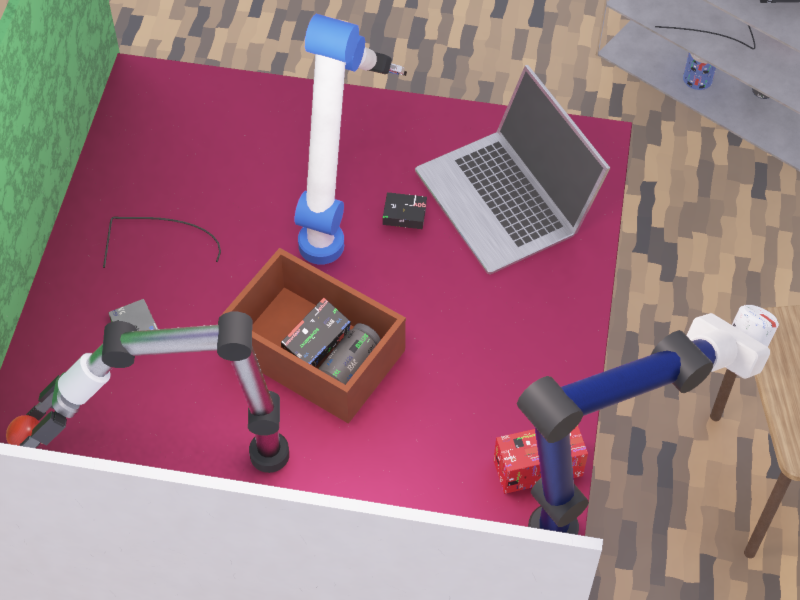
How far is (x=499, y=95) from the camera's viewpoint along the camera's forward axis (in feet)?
14.78

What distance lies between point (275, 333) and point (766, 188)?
1838mm

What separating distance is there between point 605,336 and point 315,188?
25.66 inches

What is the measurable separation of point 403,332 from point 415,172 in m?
0.46

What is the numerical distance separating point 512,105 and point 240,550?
45.60 inches

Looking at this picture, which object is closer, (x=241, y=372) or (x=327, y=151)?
(x=241, y=372)

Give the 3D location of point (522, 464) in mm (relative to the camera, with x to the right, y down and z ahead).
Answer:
(225, 302, 2802)

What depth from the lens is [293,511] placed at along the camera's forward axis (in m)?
2.53

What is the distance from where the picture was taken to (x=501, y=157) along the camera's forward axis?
10.842ft

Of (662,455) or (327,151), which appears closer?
(327,151)

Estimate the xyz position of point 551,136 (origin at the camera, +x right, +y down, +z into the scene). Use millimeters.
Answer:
(316, -341, 3184)

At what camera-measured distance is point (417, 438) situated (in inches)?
115.52

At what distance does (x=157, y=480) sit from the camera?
2523 millimetres

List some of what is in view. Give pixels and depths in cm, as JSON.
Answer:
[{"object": "jar", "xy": [350, 353], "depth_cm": 295.7}, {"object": "box", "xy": [317, 333], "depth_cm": 291.9}]

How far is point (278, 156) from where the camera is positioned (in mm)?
3317

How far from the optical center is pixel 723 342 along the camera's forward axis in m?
2.57

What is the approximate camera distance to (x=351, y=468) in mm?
2897

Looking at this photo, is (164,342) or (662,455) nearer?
(164,342)
